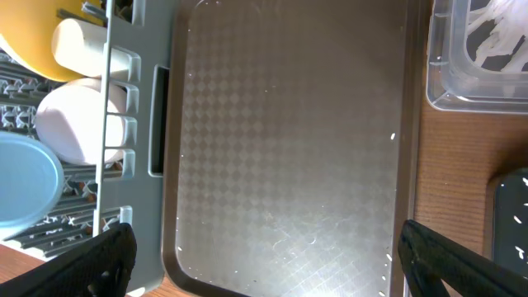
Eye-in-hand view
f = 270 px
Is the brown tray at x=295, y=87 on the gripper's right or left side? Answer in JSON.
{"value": "right"}
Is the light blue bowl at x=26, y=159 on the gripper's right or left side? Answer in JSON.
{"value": "left"}
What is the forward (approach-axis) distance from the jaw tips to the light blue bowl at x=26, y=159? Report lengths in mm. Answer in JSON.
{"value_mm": 184}
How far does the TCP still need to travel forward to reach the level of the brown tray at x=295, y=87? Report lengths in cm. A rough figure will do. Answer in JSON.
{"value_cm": 24}
